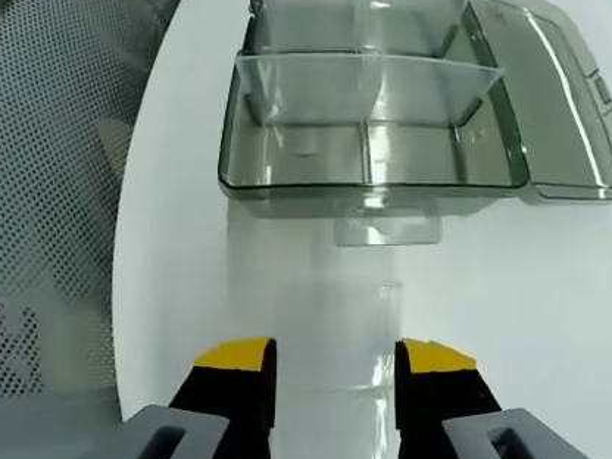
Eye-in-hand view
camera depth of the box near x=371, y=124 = 15.3 centimetres
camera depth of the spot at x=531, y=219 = 13.9 centimetres
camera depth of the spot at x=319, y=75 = 12.0 centimetres
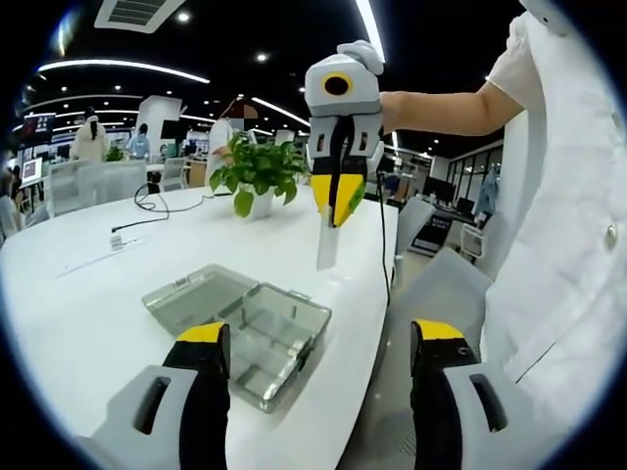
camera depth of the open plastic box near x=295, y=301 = 28.6 centimetres
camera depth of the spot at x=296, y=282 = 40.4 centimetres
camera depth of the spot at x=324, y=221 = 17.5 centimetres
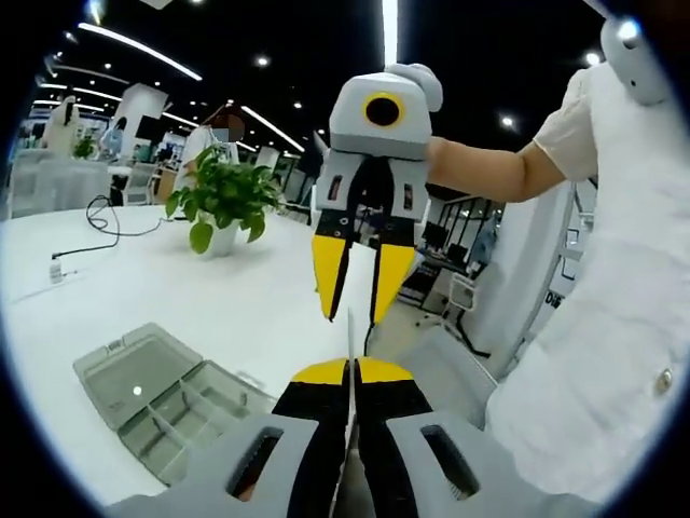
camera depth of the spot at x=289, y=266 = 78.2 centimetres
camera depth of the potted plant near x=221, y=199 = 54.1 centimetres
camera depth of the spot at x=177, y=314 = 31.1 centimetres
